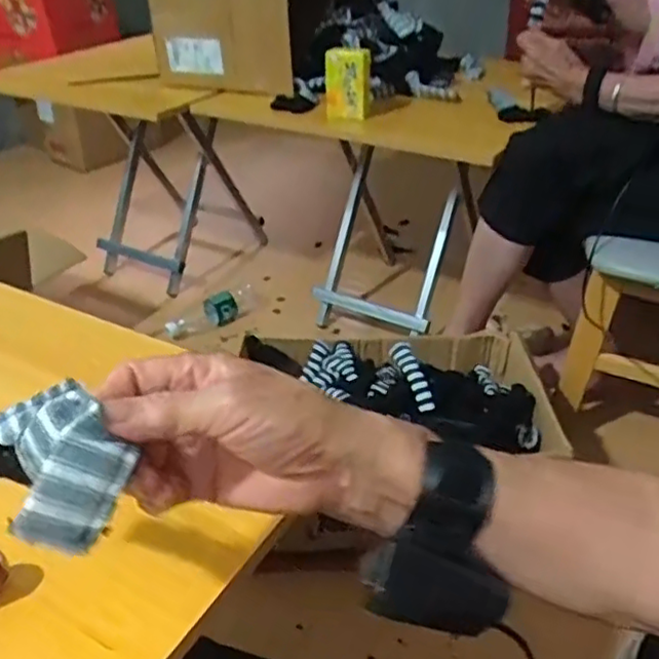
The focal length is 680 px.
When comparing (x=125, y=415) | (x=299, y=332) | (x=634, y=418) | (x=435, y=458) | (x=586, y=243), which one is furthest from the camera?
(x=299, y=332)

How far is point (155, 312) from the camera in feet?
5.38

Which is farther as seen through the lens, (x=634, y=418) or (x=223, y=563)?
(x=634, y=418)

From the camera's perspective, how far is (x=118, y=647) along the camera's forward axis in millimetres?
363

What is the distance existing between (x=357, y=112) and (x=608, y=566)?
908 millimetres

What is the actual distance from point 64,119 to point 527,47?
1.64 meters

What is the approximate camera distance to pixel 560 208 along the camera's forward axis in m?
1.02

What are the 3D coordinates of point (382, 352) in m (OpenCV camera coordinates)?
(0.087, 0.038, 1.117)

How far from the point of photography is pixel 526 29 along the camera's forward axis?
101.8cm

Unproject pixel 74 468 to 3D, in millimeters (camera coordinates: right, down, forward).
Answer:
(-109, 59, 288)

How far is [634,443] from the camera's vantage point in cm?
125.0

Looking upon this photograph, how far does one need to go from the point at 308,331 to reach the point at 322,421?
1.23 metres

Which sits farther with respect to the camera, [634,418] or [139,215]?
[139,215]

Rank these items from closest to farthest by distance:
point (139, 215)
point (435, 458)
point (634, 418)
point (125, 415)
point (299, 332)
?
point (125, 415) < point (435, 458) < point (634, 418) < point (299, 332) < point (139, 215)

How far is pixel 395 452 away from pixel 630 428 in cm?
106.1

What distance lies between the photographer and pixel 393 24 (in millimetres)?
1220

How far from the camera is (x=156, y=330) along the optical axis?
160.3 centimetres

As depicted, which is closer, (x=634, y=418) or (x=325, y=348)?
(x=325, y=348)

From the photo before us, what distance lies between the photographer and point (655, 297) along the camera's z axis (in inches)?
39.78

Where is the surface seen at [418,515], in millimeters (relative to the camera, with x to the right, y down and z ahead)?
(44, 92, 333)

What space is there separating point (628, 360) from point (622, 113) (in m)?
0.38

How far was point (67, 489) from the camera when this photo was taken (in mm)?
287

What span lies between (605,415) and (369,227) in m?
0.72
